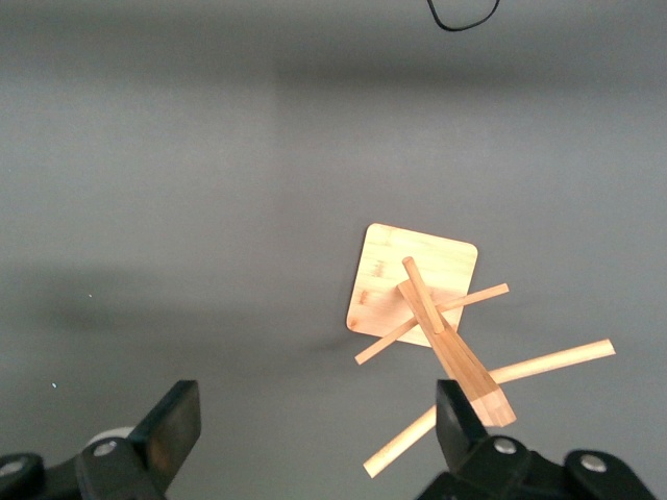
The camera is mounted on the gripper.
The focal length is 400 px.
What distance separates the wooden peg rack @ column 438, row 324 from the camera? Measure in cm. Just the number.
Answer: 36.3
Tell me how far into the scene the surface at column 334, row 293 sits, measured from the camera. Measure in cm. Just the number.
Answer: 59.9
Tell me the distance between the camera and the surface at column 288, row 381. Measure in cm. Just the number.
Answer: 61.6
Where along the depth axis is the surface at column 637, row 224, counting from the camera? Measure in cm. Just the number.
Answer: 58.8
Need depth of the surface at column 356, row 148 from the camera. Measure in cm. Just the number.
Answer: 57.2
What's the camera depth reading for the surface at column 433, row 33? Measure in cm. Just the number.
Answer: 55.3
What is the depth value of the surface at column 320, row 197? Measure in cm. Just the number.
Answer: 58.1
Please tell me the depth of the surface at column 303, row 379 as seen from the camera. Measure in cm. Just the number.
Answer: 61.6
